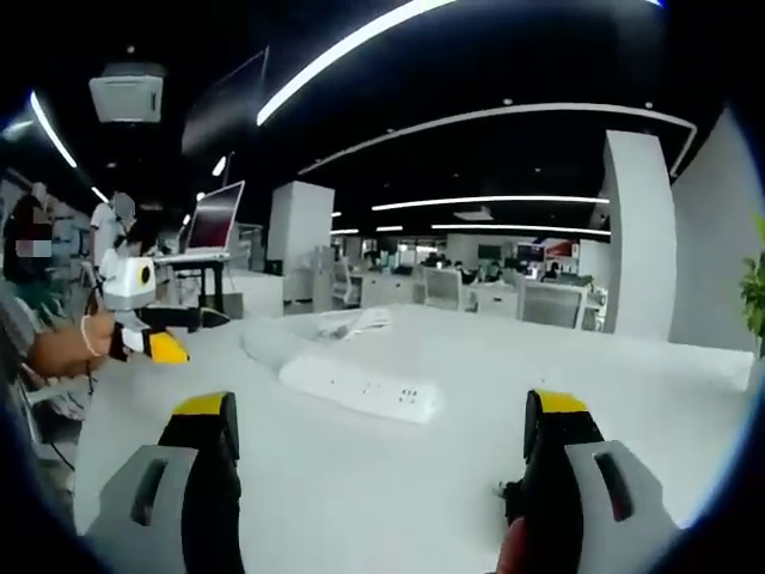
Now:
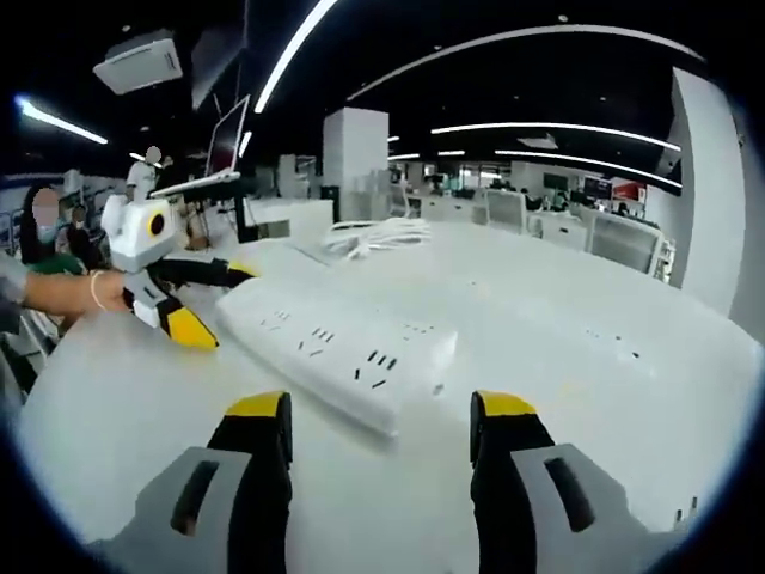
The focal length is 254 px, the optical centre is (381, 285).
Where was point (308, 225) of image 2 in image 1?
[261, 300]
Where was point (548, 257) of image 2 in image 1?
[482, 330]
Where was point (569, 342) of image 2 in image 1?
[498, 382]
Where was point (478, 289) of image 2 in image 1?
[437, 359]
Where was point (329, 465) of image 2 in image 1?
[401, 443]
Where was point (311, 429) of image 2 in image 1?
[383, 432]
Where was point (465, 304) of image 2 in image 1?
[431, 368]
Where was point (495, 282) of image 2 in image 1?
[446, 353]
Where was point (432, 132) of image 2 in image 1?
[373, 208]
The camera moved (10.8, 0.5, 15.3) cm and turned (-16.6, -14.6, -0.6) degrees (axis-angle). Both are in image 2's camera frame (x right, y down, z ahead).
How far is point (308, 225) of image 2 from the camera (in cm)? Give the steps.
In image 1: (261, 300)
Lens distortion: too large to triangulate
Depth ≈ 205.2 cm
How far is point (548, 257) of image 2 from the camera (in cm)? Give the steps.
In image 1: (482, 330)
Lens distortion: too large to triangulate
Depth ≈ 50.2 cm
